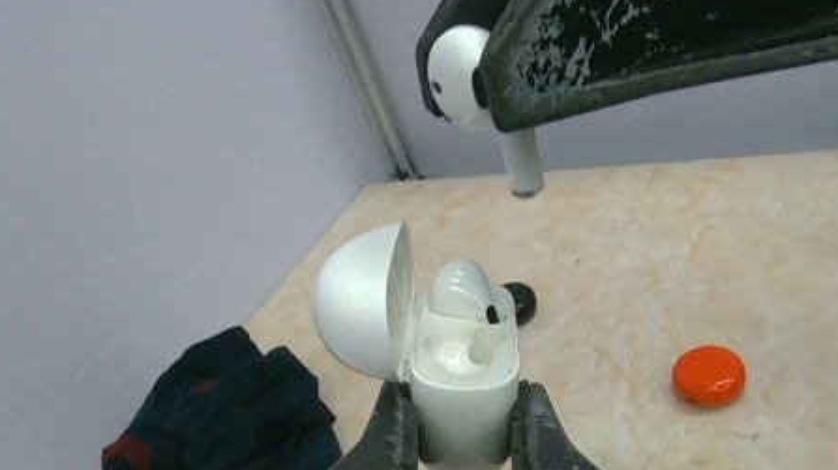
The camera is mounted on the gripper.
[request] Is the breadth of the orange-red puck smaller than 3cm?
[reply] No
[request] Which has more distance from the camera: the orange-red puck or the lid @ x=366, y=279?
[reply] The orange-red puck
